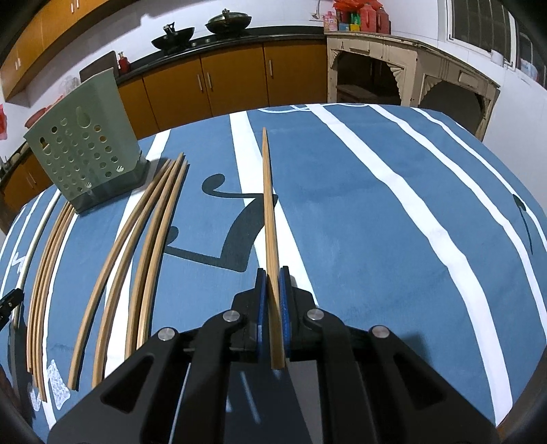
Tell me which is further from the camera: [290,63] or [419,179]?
[290,63]

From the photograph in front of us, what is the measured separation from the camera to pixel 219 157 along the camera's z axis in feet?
0.743

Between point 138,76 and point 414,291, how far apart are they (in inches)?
58.12

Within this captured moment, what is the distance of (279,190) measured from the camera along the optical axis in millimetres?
182

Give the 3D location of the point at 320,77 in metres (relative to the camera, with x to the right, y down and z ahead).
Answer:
(0.309, -0.945, 1.117)

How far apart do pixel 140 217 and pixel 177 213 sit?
3.8 centimetres

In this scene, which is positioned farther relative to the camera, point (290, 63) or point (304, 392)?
point (290, 63)

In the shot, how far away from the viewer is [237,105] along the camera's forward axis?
1.187 metres

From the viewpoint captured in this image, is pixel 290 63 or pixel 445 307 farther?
pixel 290 63

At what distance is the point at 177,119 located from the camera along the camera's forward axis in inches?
45.37

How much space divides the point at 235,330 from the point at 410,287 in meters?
0.113

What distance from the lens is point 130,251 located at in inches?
5.77

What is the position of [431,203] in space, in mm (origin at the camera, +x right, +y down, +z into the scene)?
(152, -18, 160)

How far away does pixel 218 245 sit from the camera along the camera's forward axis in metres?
0.149

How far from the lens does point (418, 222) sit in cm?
14.7

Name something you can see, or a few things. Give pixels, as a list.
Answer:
- holder (82, 143)

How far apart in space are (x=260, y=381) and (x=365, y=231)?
123 mm

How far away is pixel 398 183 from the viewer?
17.9 cm
